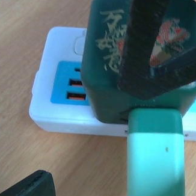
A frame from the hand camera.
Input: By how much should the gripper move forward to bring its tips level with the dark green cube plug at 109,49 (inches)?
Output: 1.3 in
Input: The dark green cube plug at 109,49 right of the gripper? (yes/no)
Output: no
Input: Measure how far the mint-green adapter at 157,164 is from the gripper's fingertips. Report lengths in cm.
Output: 1.5 cm
